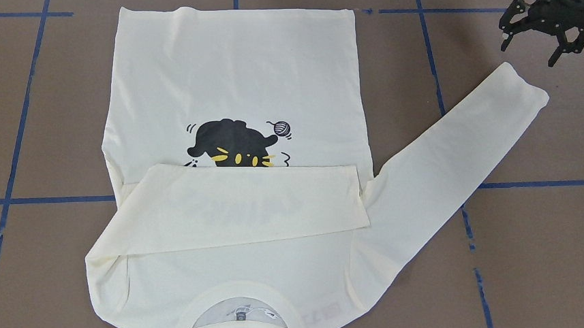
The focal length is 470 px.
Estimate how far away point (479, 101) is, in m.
0.93
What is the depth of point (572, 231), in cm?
83.0
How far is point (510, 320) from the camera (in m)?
0.76
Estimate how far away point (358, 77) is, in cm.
94.5
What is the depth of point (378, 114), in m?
0.92
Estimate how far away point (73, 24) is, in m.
0.97
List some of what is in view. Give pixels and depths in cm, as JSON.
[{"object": "cream long-sleeve cat shirt", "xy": [258, 216], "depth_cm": 80.6}]
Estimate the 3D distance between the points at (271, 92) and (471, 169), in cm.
40.1
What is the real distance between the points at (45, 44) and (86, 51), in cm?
8.8
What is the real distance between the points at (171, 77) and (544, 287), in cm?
75.8
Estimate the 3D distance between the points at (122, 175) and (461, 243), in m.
0.60
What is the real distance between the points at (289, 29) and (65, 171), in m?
0.52
